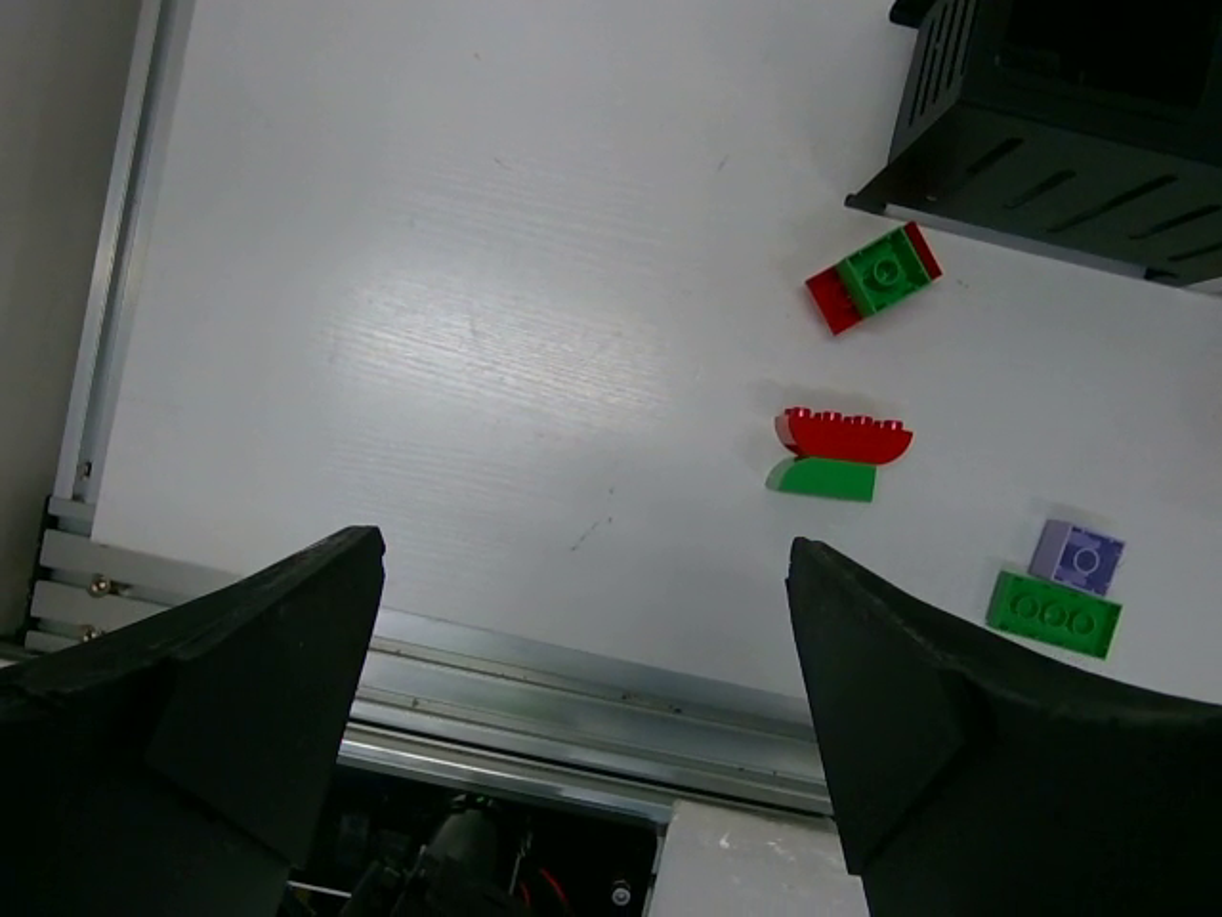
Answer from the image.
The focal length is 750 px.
Which half of the picture (left or right) would you mask so that the green lego at pixel [1037, 610] stays visible? Answer: left
If the image is split into two equal columns numbered 0 and 1 from the left, which holds the purple brick at pixel [1079, 558], column 0 or column 1? Answer: column 1
A scan reads the image's pixels row by row starting from the top. Which does it reach first, the purple brick at pixel [1079, 558] or the green brick at pixel [881, 276]? Answer: the green brick
When handing tools across in bottom-to-top image order, which of the green lego at pixel [1037, 610] or the green brick at pixel [881, 276] passes over last? Answer: the green brick
Suppose the green brick at pixel [881, 276] is pushed on its right side, camera view. Does it slide toward the purple brick at pixel [1079, 558]? Answer: no
Suppose another picture is butted against this photo's right edge. Is the green lego at pixel [1037, 610] nearer that shared border than the opposite edge? Answer: yes
